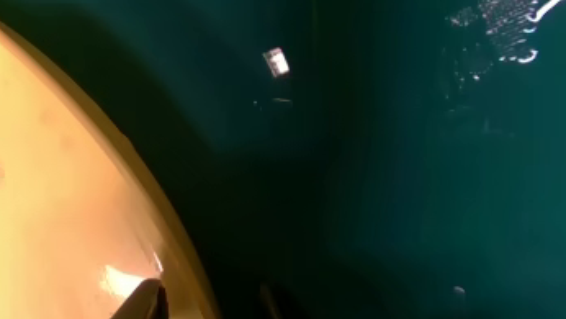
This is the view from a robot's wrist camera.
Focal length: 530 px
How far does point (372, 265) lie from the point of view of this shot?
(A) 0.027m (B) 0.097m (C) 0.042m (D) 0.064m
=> (B) 0.097m
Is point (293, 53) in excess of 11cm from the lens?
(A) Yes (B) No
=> (B) No
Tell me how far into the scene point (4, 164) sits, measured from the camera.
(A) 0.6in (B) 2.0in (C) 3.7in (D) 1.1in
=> (C) 3.7in
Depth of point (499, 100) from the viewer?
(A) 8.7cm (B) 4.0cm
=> (A) 8.7cm
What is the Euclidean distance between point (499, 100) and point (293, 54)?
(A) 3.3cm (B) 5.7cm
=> (A) 3.3cm
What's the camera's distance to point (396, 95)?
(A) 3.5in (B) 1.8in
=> (A) 3.5in
